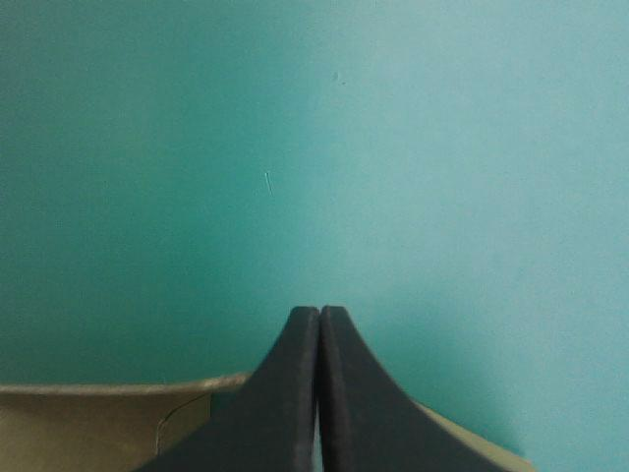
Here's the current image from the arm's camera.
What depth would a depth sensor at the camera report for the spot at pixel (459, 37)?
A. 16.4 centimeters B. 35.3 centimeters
B
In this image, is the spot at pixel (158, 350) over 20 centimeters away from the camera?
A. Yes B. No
A
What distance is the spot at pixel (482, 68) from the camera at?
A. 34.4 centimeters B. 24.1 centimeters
A
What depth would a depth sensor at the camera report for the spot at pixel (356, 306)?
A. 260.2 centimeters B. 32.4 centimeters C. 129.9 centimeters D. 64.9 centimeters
B
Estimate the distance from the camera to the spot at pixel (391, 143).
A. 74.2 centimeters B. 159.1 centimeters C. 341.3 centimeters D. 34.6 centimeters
D
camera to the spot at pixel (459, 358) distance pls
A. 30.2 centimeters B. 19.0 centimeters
A
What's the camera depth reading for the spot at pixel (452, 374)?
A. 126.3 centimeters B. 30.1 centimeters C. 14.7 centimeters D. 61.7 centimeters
B
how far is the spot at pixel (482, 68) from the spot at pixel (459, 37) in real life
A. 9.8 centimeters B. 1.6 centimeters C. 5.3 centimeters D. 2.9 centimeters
D
